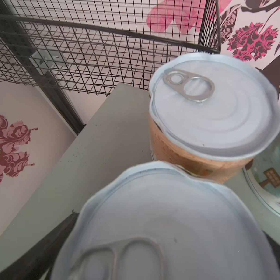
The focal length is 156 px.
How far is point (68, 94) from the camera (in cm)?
48.2
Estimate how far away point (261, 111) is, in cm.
8.6
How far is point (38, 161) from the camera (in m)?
0.442
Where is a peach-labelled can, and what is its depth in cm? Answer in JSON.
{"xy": [213, 121], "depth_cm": 8.3}
